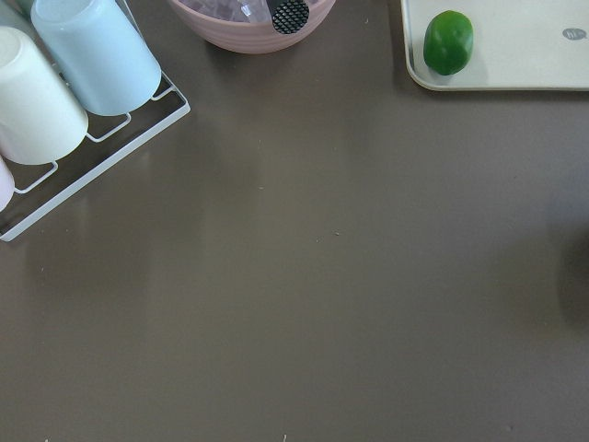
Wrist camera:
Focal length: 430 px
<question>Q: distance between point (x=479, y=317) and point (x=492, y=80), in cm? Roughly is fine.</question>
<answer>about 26 centimeters</answer>
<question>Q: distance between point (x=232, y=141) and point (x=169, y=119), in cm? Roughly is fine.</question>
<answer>about 7 centimeters</answer>
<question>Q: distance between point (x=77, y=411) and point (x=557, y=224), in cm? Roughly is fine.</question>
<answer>about 49 centimeters</answer>
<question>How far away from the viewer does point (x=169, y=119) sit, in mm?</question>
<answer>about 447 millimeters</answer>
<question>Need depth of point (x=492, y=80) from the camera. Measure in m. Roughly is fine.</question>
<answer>about 0.47 meters</answer>
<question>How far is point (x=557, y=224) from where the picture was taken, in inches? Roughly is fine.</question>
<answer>about 17 inches</answer>
